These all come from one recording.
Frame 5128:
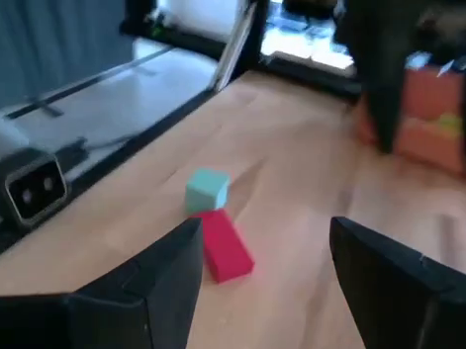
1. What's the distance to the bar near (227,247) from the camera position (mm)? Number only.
249
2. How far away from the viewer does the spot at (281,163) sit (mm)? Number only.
371
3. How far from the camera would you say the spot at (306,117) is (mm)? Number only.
469
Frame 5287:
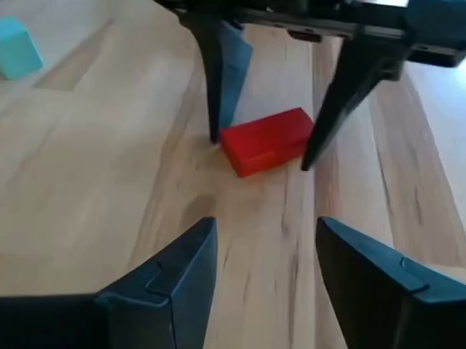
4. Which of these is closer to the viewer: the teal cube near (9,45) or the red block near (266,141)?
red block
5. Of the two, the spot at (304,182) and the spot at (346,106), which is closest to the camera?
spot at (346,106)
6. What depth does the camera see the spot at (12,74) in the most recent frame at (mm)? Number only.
248
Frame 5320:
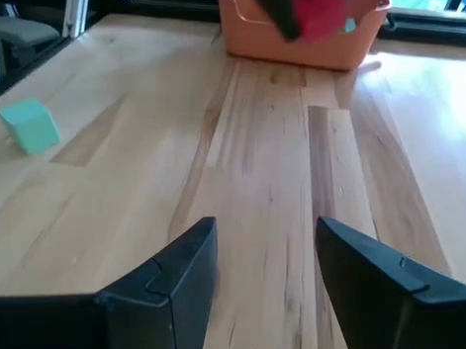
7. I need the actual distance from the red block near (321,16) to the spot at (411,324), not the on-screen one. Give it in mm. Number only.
184
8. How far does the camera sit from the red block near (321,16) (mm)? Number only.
192
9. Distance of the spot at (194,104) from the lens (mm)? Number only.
336
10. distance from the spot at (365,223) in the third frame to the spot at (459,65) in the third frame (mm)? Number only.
348
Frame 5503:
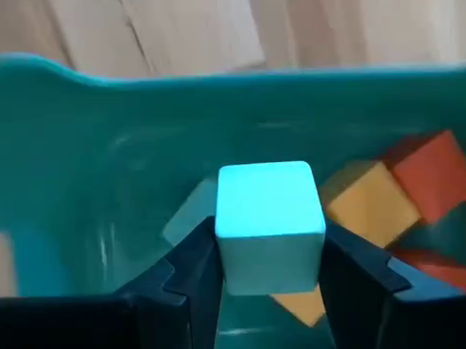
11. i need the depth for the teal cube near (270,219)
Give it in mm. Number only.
87
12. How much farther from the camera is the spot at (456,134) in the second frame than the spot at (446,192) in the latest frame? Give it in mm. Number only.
94
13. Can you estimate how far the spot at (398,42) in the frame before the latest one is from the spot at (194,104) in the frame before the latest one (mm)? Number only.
351
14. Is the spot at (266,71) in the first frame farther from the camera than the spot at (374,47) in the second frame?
yes
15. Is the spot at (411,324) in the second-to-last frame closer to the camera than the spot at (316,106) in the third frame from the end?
yes
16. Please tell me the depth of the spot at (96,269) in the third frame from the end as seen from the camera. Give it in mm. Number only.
162
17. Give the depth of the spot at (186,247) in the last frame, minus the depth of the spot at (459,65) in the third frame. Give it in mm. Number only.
-350
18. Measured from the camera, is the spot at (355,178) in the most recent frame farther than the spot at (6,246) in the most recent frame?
no
